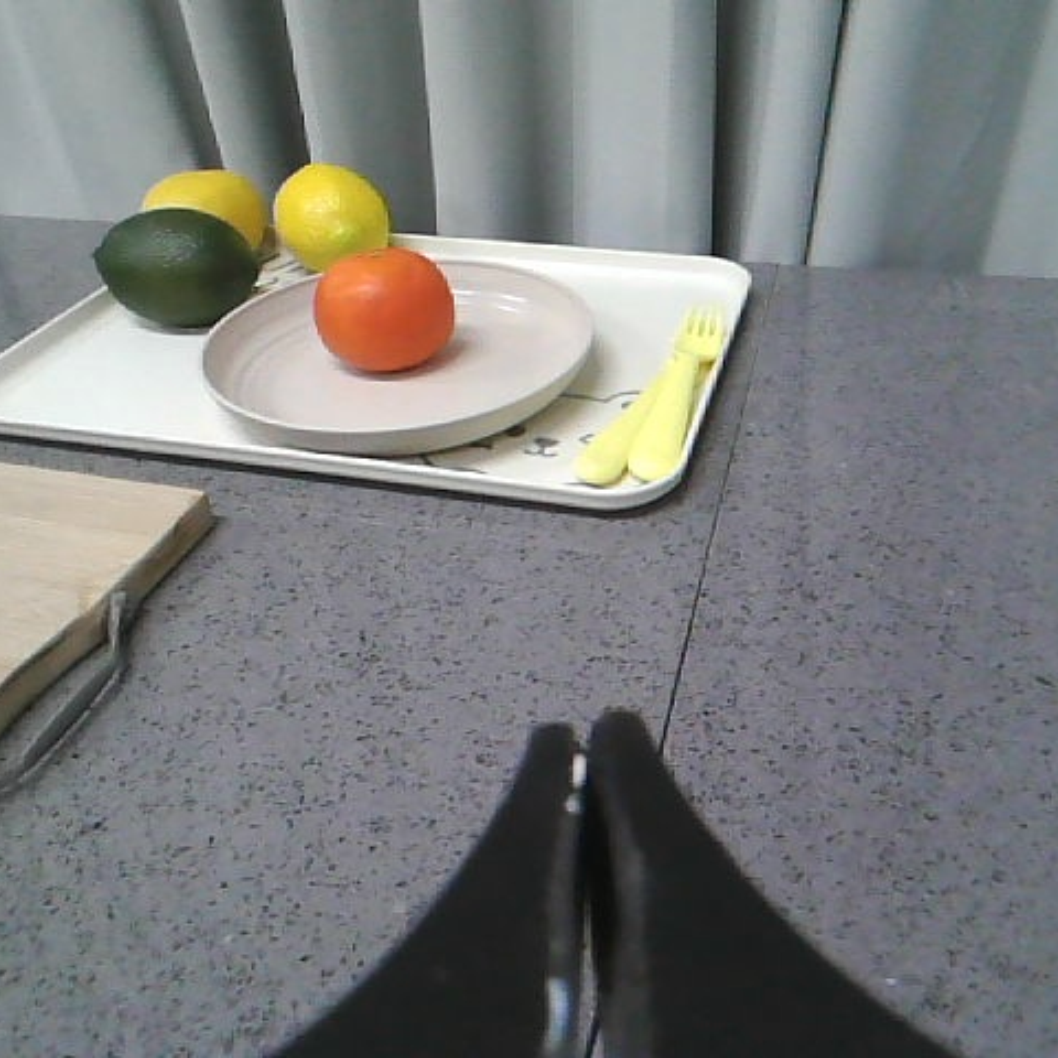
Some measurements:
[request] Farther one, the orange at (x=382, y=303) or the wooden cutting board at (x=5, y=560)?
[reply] The orange is further.
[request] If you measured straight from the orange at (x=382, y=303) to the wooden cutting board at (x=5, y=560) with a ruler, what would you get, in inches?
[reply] About 8.1 in.
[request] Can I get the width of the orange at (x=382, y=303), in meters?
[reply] Just about 0.069 m.
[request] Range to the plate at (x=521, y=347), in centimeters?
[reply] The camera is 58.2 cm from the plate at (x=521, y=347).
